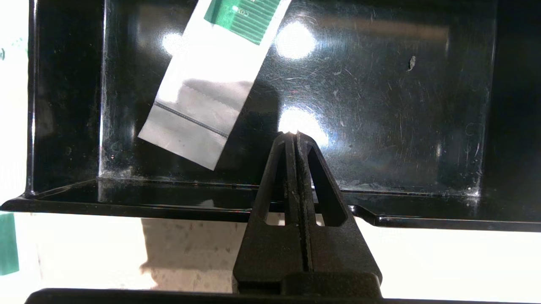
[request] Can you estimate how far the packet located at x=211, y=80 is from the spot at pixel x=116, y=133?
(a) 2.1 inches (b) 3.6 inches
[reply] a
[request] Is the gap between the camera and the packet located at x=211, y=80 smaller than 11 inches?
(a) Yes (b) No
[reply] a
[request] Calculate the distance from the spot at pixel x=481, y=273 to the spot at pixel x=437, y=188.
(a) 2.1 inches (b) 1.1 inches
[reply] a
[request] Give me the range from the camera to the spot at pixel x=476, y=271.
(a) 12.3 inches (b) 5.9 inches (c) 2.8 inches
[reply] b
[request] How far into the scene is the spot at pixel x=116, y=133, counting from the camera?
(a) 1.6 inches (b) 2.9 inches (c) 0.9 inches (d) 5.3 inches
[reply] d
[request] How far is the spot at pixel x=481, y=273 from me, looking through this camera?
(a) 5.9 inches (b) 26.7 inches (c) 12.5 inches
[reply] a
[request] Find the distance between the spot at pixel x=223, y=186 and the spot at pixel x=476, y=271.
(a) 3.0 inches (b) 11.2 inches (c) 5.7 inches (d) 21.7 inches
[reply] c
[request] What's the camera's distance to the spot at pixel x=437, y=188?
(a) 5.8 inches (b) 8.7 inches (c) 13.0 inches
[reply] a
